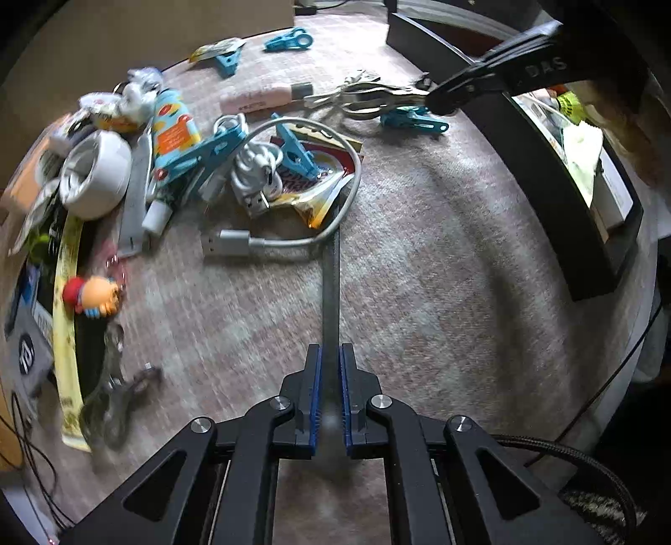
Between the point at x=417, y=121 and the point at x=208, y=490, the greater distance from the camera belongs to the point at x=417, y=121.
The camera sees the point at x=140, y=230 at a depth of one hundred thirty-five millimetres.
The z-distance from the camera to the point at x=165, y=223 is one hundred thirty-eight millimetres.
